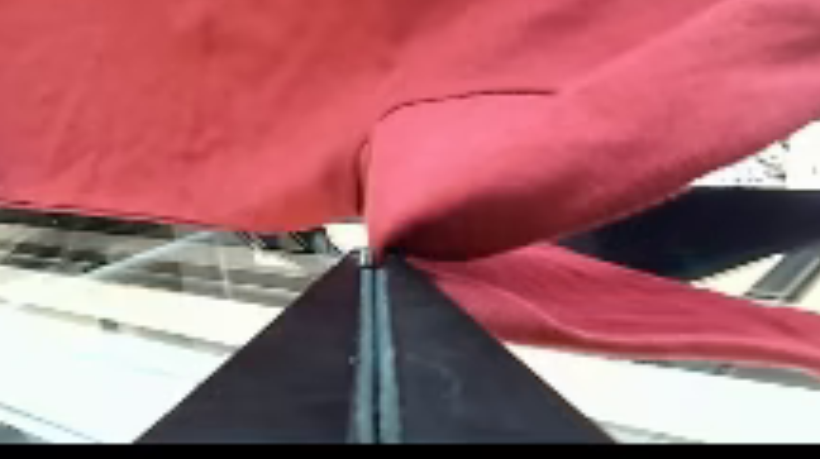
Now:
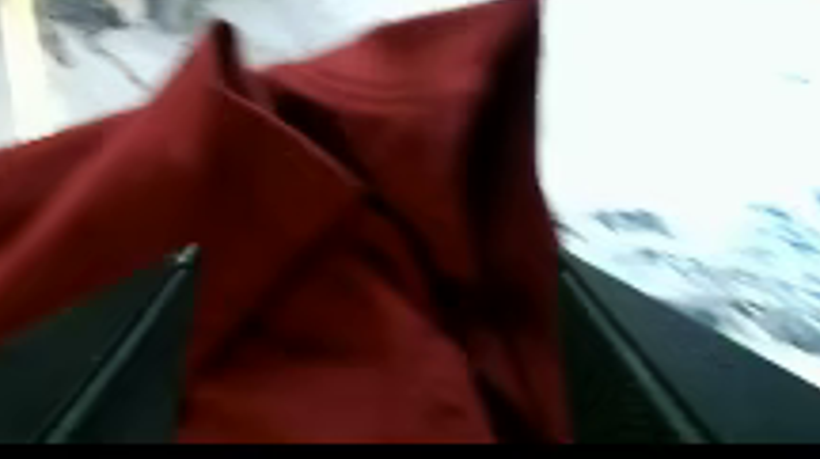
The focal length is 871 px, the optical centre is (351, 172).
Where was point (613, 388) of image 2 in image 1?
on the gripper
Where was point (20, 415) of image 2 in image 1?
on the gripper
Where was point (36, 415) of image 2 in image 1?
on the gripper
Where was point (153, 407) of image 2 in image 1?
on the gripper
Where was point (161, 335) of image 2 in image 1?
on the gripper
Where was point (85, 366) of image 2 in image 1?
on the gripper
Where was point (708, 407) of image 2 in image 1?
on the gripper
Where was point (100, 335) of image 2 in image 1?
on the gripper
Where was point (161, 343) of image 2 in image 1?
on the gripper
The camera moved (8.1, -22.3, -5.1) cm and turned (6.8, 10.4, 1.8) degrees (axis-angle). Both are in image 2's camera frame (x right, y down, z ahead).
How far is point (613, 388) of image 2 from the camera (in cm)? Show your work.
In image 1: it moves with the camera, so can't triangulate
Depth ≈ 13.3 cm
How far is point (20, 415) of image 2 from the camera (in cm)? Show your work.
In image 1: it moves with the camera, so can't triangulate
Depth ≈ 10.0 cm
